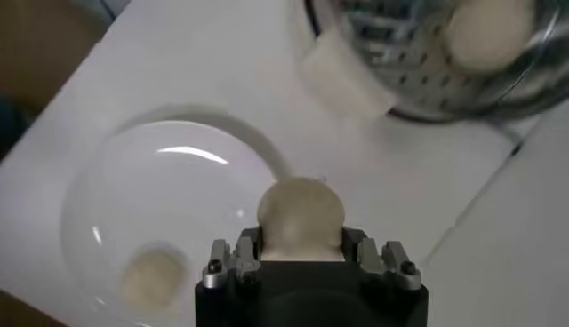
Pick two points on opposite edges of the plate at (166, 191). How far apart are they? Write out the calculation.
Actual span ≈ 31.8 cm
Edges: (96, 308), (214, 127)
Apparent span = sqrt((214 - 96)^2 + (308 - 127)^2) = 216 px
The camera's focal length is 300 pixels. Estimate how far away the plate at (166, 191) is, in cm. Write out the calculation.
Distance = focal length * actual span / apparent span = 300 * 31.8 / 216 = 44.2 cm
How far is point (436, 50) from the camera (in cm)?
31.1
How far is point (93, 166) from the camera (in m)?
0.390
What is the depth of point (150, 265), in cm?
41.8
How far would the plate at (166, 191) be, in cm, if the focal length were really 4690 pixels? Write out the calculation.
Distance = focal length * actual span / apparent span = 4690 * 31.8 / 216 = 690.5 cm
